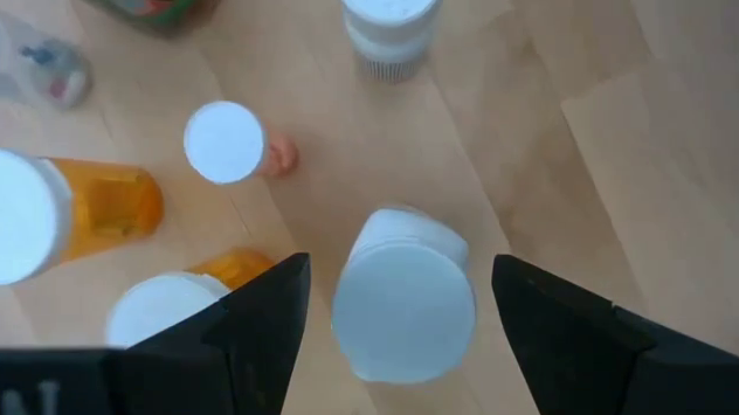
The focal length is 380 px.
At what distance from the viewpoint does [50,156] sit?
0.600 ft

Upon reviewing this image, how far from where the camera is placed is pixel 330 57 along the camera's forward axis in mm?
176

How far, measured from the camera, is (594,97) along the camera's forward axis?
175mm

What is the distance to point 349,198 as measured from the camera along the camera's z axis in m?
0.181

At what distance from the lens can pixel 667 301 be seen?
0.587 ft

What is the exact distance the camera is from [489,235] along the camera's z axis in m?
0.180

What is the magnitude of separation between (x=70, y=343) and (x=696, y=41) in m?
0.332

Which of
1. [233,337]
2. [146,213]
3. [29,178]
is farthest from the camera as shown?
[146,213]

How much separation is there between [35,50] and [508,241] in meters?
0.228

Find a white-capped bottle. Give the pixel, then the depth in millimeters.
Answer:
(403, 306), 95 millimeters

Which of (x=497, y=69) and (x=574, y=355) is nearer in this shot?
(x=574, y=355)

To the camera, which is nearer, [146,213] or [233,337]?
[233,337]

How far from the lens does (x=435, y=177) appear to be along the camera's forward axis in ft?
0.586

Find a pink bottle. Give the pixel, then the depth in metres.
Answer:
(229, 143), 0.121 metres

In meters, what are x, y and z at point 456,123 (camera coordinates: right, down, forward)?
(0.040, -0.039, 0.176)

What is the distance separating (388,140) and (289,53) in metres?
0.062

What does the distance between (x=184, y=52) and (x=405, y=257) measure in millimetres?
154

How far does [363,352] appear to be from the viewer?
9.8cm

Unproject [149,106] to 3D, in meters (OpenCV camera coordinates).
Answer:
(-0.105, -0.048, 0.180)
